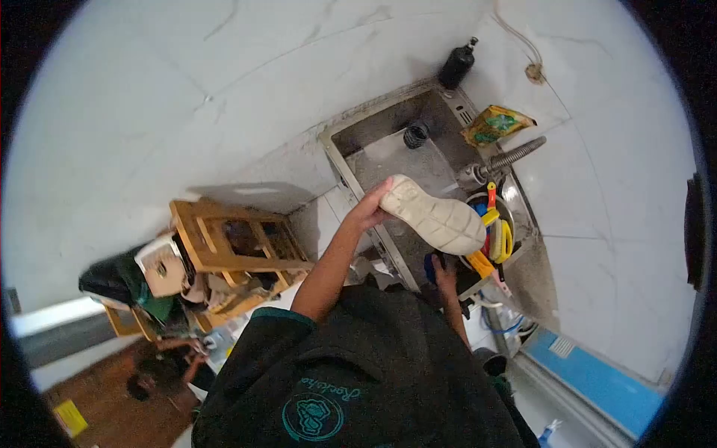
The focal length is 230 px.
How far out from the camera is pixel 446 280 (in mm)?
526

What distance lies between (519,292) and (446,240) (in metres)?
0.75

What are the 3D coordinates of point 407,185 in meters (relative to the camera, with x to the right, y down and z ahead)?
(0.114, -0.098, 0.465)

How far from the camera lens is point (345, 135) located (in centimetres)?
65.2

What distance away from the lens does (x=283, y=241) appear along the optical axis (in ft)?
3.91

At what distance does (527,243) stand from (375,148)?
2.070 ft

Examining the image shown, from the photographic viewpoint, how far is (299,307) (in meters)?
0.39

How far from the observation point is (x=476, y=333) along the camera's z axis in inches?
51.18

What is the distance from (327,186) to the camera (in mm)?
1230

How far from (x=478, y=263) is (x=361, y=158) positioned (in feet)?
1.65

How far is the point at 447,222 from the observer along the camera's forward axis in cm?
40.5

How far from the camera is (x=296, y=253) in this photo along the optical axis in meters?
1.26

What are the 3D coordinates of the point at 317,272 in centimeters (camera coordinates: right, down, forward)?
(-6.6, 7.6, 42.4)

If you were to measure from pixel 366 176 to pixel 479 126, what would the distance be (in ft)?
1.34

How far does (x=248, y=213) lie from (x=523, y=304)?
49.86 inches

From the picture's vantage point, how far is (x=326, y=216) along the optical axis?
131.6 centimetres

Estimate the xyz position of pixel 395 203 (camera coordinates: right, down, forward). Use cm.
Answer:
(8.8, -5.8, 46.5)

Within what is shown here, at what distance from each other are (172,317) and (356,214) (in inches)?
25.53
